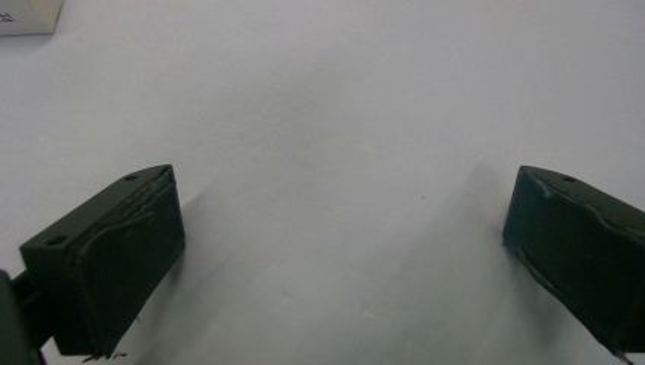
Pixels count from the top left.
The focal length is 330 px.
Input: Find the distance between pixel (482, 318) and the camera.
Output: Depth: 0.089 meters.
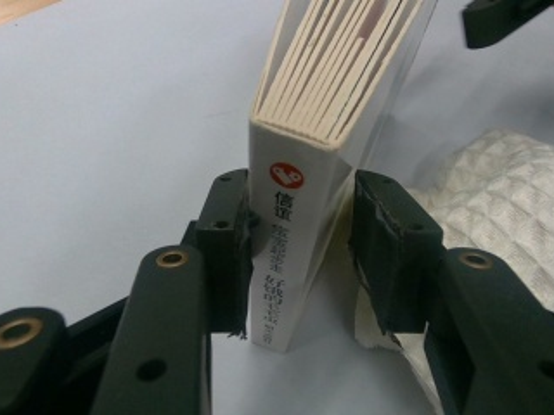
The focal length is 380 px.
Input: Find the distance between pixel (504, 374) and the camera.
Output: Depth: 0.050 meters.
